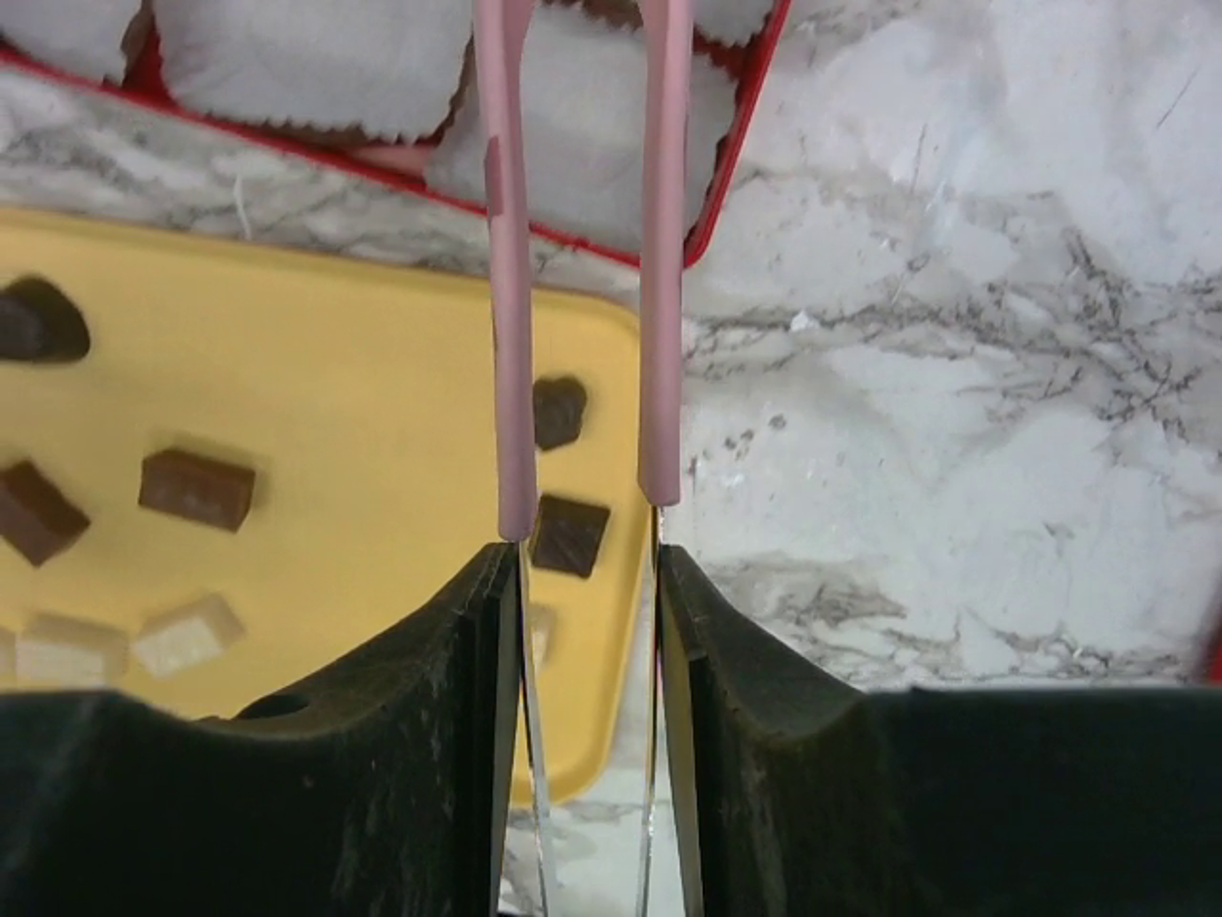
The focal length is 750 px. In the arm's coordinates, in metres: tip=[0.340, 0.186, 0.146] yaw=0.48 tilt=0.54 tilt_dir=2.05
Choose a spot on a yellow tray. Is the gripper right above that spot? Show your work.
Yellow tray: at (333, 373)
Where the gripper would land: (601, 404)
Error right in the image ≈ -0.096 m
Error up in the image ≈ 0.013 m
Image right, in the arm's axes = (cos(yaw), sin(yaw)) = (cos(0.48), sin(0.48)) = (0.887, 0.462)
Image up, in the arm's axes = (-sin(yaw), cos(yaw)) = (-0.462, 0.887)
Move = error right · image right + error up · image up = -0.096 · (0.887, 0.462) + 0.013 · (-0.462, 0.887) = (-0.091, -0.033) m
New position = tip + move = (0.340, 0.186) + (-0.091, -0.033) = (0.249, 0.153) m
Length of the move = √((-0.091)² + (-0.033)²) = 0.097 m
Lined up (within 0.02 m)? 0.097 ≥ 0.02, so no
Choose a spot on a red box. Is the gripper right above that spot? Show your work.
Red box: at (749, 62)
Where the gripper would land: (601, 404)
Error right in the image ≈ 0.046 m
Error up in the image ≈ 0.107 m
Image right, in the arm's axes = (cos(yaw), sin(yaw)) = (cos(0.48), sin(0.48)) = (0.887, 0.462)
Image up, in the arm's axes = (-sin(yaw), cos(yaw)) = (-0.462, 0.887)
Move = error right · image right + error up · image up = 0.046 · (0.887, 0.462) + 0.107 · (-0.462, 0.887) = (-0.009, 0.116) m
New position = tip + move = (0.340, 0.186) + (-0.009, 0.116) = (0.331, 0.302) m
Length of the move = √((-0.009)² + 0.116²) = 0.116 m
Lined up (within 0.02 m)? 0.116 ≥ 0.02, so no
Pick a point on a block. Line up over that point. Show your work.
Block: at (197, 631)
Where the gripper would land: (601, 404)
Error right in the image ≈ -0.158 m
Error up in the image ≈ -0.086 m
Image right, in the arm's axes = (cos(yaw), sin(yaw)) = (cos(0.48), sin(0.48)) = (0.887, 0.462)
Image up, in the arm's axes = (-sin(yaw), cos(yaw)) = (-0.462, 0.887)
Move = error right · image right + error up · image up = -0.158 · (0.887, 0.462) + (-0.086) · (-0.462, 0.887) = (-0.100, -0.149) m
New position = tip + move = (0.340, 0.186) + (-0.100, -0.149) = (0.240, 0.037) m
Length of the move = √((-0.100)² + (-0.149)²) = 0.179 m
Lined up already (within 0.02 m)? 0.179 ≥ 0.02, so no
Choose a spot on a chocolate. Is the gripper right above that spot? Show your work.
Chocolate: at (197, 488)
Where the gripper would land: (601, 404)
Error right in the image ≈ -0.144 m
Error up in the image ≈ -0.024 m
Image right, in the arm's axes = (cos(yaw), sin(yaw)) = (cos(0.48), sin(0.48)) = (0.887, 0.462)
Image up, in the arm's axes = (-sin(yaw), cos(yaw)) = (-0.462, 0.887)
Move = error right · image right + error up · image up = -0.144 · (0.887, 0.462) + (-0.024) · (-0.462, 0.887) = (-0.117, -0.088) m
New position = tip + move = (0.340, 0.186) + (-0.117, -0.088) = (0.223, 0.098) m
Length of the move = √((-0.117)² + (-0.088)²) = 0.146 m
Lined up (within 0.02 m)? 0.146 ≥ 0.02, so no
